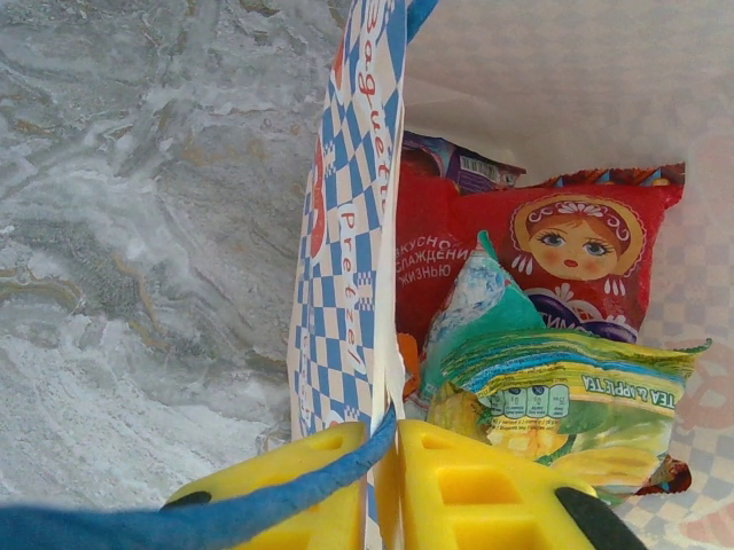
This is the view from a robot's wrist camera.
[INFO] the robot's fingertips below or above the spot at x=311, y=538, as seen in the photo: Above.
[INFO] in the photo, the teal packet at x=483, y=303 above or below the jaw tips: Above.
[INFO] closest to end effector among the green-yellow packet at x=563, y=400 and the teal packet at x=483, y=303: The green-yellow packet.
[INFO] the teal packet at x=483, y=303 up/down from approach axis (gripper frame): 2.9cm down.
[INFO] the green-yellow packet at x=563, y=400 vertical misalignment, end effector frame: 4.0cm down.
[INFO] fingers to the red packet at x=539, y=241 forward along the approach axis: 16.0cm.
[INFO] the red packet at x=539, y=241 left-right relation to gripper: Right.
